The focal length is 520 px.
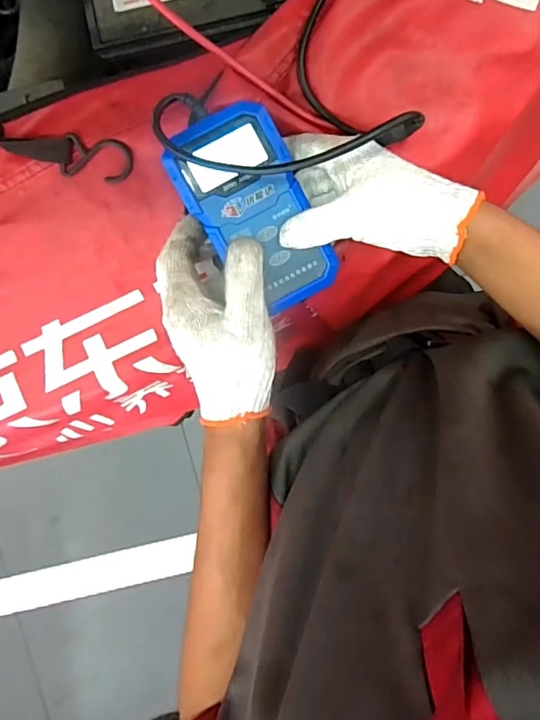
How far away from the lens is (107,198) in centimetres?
39.2

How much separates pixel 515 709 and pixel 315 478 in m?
0.178

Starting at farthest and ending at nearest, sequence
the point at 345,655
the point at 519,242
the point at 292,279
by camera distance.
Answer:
the point at 292,279 → the point at 519,242 → the point at 345,655

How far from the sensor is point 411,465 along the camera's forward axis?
0.316 metres

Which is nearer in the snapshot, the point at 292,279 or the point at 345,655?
the point at 345,655

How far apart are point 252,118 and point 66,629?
1907 mm

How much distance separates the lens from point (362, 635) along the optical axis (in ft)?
0.850

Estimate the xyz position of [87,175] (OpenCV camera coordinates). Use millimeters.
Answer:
(-143, -150, 386)

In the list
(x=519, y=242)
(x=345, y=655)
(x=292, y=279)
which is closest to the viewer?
(x=345, y=655)

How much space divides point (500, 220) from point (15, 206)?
1.197ft

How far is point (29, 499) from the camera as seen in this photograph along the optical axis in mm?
1671

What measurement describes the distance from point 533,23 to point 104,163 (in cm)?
34.4

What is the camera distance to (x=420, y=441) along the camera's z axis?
0.324 metres

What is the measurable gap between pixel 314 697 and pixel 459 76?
381mm

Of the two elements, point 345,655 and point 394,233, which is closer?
point 345,655

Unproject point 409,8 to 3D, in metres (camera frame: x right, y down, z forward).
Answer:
(0.103, -0.260, 0.326)

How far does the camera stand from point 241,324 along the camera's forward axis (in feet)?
1.166

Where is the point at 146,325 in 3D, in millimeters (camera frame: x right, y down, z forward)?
(-105, -39, 448)

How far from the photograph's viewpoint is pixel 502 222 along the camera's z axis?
312mm

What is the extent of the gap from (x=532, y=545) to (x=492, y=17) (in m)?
0.346

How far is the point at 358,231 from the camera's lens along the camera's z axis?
336 mm

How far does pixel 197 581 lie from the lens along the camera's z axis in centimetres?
42.2
